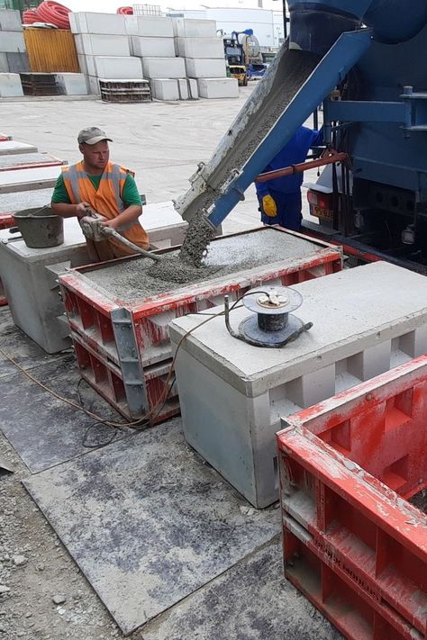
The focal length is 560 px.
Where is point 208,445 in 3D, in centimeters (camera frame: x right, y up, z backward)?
(-3, -67, -302)

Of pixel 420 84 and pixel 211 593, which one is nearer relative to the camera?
pixel 211 593

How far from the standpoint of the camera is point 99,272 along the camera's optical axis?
392 centimetres

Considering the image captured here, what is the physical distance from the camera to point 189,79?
26156 millimetres

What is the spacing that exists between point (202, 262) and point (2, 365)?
181 centimetres

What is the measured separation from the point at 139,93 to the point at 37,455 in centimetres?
2394

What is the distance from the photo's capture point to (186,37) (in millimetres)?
25812

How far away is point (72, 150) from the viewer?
49.1ft

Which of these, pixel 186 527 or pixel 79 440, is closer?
pixel 186 527

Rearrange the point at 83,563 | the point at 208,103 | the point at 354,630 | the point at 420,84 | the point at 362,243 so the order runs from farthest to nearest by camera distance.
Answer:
the point at 208,103 > the point at 362,243 > the point at 420,84 > the point at 83,563 > the point at 354,630

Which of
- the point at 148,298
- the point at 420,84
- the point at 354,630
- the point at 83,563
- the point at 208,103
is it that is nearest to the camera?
the point at 354,630

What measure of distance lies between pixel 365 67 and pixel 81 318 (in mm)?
3092

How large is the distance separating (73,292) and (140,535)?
174 cm

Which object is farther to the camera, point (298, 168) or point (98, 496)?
point (298, 168)

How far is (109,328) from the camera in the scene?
3.55 m

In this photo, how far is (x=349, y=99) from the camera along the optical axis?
16.0 feet

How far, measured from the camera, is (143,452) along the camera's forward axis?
3.29 m

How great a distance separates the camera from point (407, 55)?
4.22m

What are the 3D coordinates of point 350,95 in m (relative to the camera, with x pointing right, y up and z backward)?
(1.18, 1.93, -4.84)

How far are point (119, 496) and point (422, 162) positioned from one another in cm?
337

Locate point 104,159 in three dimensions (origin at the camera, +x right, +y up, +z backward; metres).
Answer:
(-0.75, 1.11, -3.89)

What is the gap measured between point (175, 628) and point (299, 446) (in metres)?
0.92

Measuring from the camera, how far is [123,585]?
7.97 feet
